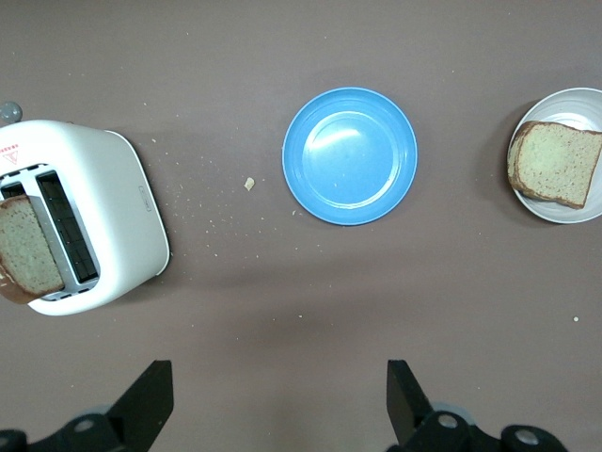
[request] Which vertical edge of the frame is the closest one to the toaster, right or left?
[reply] Left.
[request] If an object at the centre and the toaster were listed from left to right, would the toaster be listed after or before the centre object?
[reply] Before.
